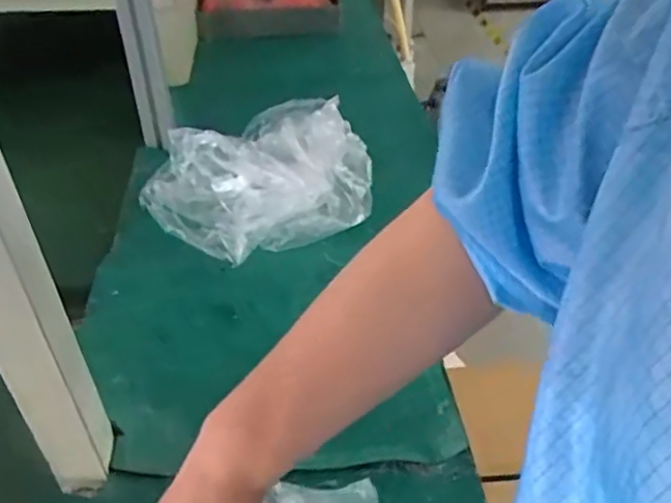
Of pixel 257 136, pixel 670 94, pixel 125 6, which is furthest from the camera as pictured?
pixel 125 6

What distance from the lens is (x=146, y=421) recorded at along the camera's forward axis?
0.57 meters

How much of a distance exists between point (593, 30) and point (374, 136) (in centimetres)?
63.8

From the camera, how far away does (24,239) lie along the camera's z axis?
1.430ft

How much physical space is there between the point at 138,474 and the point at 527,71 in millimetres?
429

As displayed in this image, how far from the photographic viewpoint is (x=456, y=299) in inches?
15.06

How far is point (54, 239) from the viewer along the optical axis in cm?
98.7

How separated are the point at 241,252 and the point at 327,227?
0.359 feet

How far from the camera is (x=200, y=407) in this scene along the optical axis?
606mm

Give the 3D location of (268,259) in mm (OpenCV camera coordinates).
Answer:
(-76, 9, 749)

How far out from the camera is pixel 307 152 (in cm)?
86.0

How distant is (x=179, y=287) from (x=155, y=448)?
215 millimetres

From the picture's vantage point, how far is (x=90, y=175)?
110.0cm

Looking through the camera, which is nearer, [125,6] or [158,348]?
[158,348]

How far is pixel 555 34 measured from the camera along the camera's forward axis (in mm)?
301

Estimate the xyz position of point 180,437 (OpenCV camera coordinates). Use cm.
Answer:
(-13.4, 16.1, 56.7)

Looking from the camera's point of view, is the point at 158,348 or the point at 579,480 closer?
the point at 579,480

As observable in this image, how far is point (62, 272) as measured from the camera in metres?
0.95

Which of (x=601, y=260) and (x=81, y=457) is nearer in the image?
(x=601, y=260)

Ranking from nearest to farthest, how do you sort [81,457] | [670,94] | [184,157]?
[670,94] → [81,457] → [184,157]

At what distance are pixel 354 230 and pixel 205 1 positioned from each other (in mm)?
870

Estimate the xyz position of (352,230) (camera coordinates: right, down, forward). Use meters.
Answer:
(0.020, -0.025, 0.779)

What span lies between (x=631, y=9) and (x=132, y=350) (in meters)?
0.53
